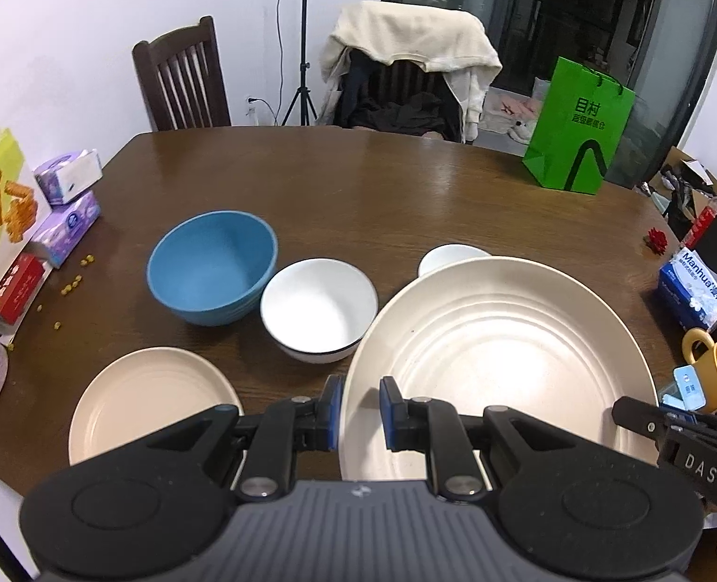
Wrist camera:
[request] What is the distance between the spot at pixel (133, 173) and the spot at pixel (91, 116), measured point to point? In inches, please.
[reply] roughly 7.4 in
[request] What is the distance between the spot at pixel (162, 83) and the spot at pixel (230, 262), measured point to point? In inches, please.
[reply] roughly 28.0 in
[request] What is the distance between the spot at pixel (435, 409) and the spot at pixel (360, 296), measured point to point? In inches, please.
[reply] roughly 10.6 in
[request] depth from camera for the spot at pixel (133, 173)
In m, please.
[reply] roughly 0.572 m
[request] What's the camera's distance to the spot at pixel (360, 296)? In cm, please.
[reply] roughly 36.5 cm
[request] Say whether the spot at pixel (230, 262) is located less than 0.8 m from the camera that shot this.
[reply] yes
